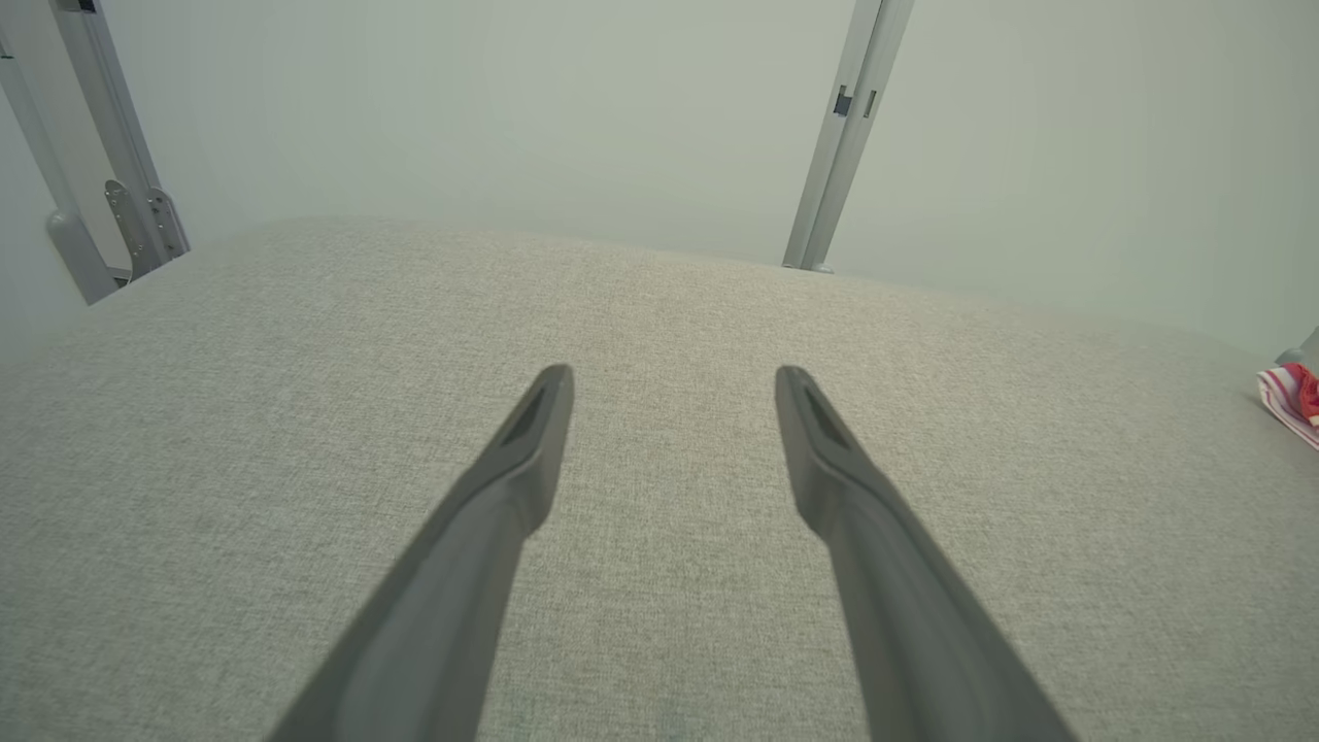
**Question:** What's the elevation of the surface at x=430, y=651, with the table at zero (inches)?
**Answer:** 5.0

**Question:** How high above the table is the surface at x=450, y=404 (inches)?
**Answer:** 0.0

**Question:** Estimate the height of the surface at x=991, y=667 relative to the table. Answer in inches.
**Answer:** 5.4

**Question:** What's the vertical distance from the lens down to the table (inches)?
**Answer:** 7.6

